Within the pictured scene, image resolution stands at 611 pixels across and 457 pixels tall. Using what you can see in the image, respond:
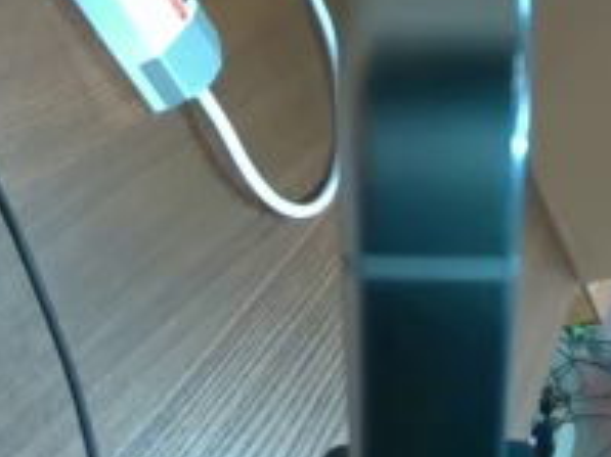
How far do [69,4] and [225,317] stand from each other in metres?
0.182

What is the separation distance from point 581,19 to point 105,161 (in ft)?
1.630

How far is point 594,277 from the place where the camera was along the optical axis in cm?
97.8

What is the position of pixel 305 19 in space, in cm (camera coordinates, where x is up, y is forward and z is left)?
(14.5, 68.7, -0.1)

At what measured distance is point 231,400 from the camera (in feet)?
1.778

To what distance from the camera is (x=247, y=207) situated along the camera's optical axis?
58.8cm

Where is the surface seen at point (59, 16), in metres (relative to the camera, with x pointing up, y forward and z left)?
(0.105, 0.503, 0.120)

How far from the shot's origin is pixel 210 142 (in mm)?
575

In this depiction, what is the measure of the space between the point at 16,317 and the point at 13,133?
0.083 m

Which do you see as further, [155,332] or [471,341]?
[155,332]

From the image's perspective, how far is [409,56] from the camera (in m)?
0.051

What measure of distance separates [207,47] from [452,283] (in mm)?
509

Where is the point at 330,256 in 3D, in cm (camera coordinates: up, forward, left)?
(-1.7, 64.6, -1.8)

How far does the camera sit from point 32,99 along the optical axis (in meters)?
0.480

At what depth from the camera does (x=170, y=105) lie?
53.7 centimetres

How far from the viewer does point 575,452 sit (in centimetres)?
245.0

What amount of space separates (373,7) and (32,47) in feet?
1.510

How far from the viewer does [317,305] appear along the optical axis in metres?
0.621
